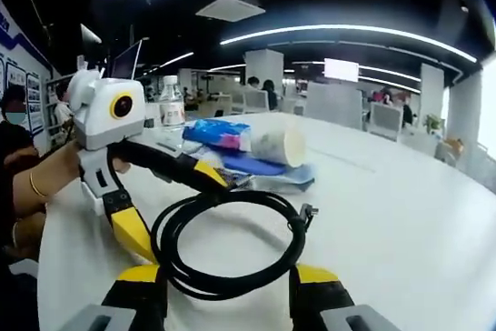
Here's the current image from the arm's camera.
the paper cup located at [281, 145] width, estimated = 5.7 centimeters
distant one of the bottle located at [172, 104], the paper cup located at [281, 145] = the bottle
